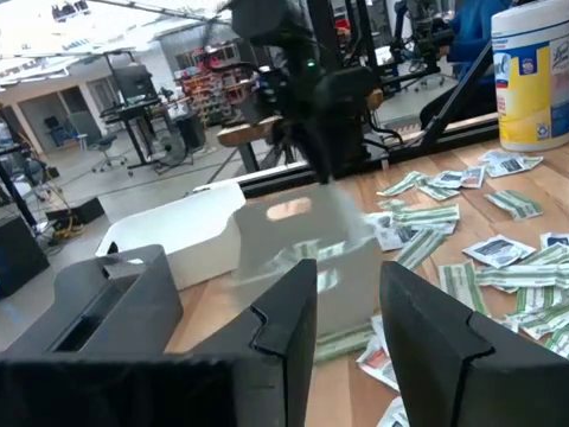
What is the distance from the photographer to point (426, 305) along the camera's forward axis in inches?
2.96

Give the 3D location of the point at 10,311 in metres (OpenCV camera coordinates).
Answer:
(-1.878, 0.675, 2.793)

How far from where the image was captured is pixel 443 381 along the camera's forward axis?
0.065 m

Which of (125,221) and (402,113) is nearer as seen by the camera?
(125,221)

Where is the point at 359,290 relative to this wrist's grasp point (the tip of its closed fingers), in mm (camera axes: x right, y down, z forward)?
(49, 50, 239)

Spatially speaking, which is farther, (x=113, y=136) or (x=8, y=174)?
(x=113, y=136)

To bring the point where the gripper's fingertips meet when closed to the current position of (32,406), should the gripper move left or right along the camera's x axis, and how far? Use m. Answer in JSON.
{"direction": "left", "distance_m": 0.043}

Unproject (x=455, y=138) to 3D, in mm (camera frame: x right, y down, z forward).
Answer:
(338, -148, 730)

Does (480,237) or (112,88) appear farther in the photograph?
(112,88)

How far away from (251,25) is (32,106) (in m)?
5.625

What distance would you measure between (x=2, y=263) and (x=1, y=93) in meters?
2.758

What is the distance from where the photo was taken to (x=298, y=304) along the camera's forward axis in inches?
3.00

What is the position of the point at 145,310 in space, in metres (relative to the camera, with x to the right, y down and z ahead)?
(-0.139, 0.098, 0.399)

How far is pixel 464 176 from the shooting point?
1.942ft

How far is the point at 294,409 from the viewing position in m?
0.063

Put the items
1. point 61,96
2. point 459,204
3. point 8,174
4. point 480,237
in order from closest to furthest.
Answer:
point 480,237 → point 459,204 → point 8,174 → point 61,96

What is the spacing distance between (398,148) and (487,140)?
0.171m

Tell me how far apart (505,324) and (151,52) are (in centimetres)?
541.5

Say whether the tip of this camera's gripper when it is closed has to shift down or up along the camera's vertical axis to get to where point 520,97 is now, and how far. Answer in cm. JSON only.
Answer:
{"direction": "up", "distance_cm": 20.7}

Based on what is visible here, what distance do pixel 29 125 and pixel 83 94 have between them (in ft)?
2.446

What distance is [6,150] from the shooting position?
158.37 inches

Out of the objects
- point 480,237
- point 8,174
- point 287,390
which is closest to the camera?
point 287,390

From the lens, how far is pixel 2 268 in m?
3.117

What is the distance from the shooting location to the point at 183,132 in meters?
5.150

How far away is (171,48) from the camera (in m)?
4.944

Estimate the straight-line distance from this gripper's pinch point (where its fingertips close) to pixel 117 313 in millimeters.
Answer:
318

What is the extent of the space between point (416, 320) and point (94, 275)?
0.453 m
